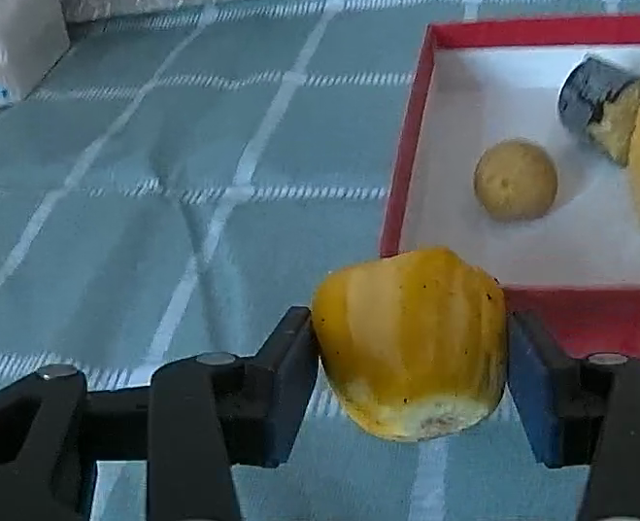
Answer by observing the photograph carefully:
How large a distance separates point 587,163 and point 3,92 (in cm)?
33.6

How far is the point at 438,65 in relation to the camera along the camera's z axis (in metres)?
0.33

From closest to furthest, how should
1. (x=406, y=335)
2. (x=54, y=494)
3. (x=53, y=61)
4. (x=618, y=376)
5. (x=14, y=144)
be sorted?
(x=54, y=494)
(x=618, y=376)
(x=406, y=335)
(x=14, y=144)
(x=53, y=61)

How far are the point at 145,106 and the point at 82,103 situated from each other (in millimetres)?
47

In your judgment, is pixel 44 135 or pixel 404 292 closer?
pixel 404 292

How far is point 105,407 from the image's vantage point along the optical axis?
0.10 m

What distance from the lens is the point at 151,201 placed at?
0.994 feet

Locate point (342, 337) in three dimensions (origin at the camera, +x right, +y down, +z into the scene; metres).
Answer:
(0.004, 0.015, 0.145)

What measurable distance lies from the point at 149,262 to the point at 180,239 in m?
0.02

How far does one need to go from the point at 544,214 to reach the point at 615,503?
7.77 inches

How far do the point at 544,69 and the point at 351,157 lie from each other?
10.5 cm

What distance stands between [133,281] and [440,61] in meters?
0.18

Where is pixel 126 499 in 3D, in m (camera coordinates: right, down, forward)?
(-0.054, 0.067, 0.190)

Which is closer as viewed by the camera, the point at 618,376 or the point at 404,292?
the point at 618,376

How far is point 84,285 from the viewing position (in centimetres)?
26.6

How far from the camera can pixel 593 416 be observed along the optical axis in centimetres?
9.8

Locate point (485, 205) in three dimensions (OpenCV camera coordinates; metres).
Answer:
(0.057, -0.019, 0.249)

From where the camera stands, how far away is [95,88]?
0.41m

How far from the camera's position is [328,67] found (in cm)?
38.6

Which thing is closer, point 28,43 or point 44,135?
point 44,135

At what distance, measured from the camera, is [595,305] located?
7.04 inches

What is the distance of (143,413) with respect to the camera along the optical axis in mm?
101

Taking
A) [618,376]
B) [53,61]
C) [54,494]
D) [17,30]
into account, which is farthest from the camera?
[53,61]
